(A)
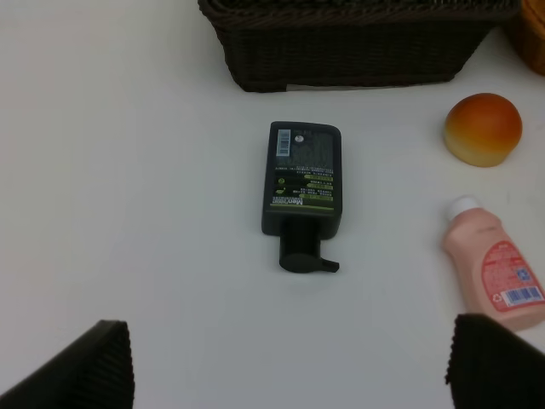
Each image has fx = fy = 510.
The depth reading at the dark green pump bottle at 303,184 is 417mm.
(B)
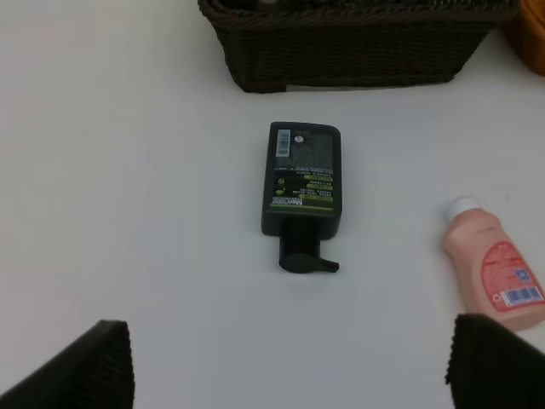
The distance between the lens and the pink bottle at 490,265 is 388mm.
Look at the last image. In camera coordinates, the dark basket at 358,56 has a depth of 494mm.
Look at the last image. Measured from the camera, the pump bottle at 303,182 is 419mm away.
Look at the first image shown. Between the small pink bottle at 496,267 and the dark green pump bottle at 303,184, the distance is 159mm.
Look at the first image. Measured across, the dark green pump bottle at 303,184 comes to 63mm.
